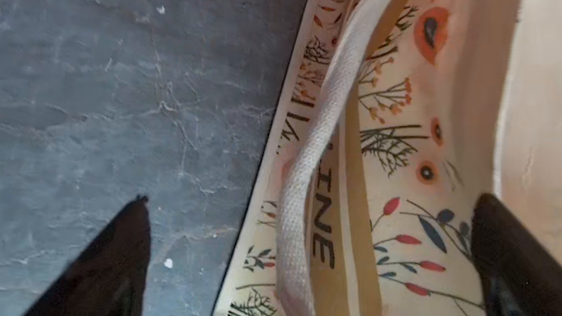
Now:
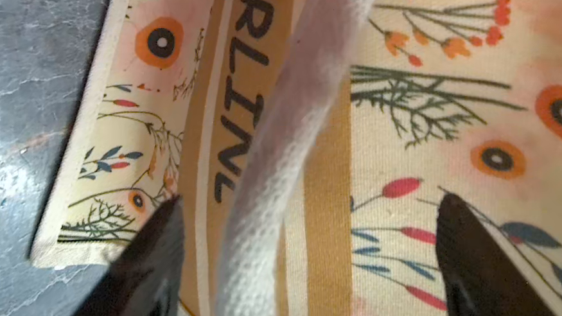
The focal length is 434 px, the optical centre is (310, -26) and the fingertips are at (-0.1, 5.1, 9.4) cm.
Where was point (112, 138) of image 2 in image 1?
[265, 241]
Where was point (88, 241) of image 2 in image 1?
out of view
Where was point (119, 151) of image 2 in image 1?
[269, 253]
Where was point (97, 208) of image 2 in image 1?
[253, 296]
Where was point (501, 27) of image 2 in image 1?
[409, 94]
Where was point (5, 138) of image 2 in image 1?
[206, 223]
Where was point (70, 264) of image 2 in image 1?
out of view
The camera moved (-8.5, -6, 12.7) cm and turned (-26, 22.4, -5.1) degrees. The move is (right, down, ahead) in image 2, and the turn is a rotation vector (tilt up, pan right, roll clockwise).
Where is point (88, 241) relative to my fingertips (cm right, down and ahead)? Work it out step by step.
In image 1: out of view, so can't triangulate
Depth ≈ 24.2 cm
Right of the camera ≈ -12.4 cm
Down from the camera ≈ 14.0 cm
From the fingertips = (right, down, depth) - fingertips = (-12.4, 14.0, 24.2) - (-0.1, 5.1, 9.4) = (-12.3, 8.9, 14.8) cm
Between the fingers? no
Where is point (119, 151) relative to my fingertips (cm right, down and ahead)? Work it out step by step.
In image 1: (269, 253)
Lens distortion: small, but non-square pixels can throw off triangulation
Depth ≈ 25.0 cm
Right of the camera ≈ -11.0 cm
Down from the camera ≈ 9.6 cm
From the fingertips = (right, down, depth) - fingertips = (-11.0, 9.6, 25.0) - (-0.1, 5.1, 9.4) = (-10.9, 4.5, 15.6) cm
Between the fingers? no
